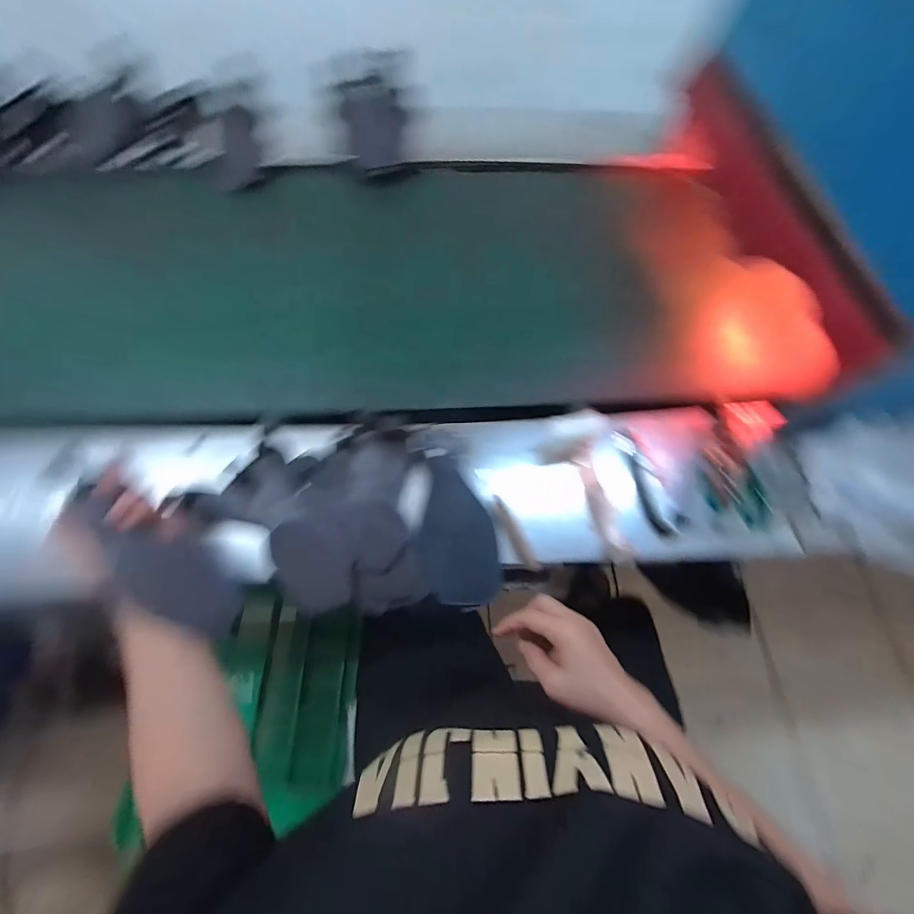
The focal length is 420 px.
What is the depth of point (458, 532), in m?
0.496
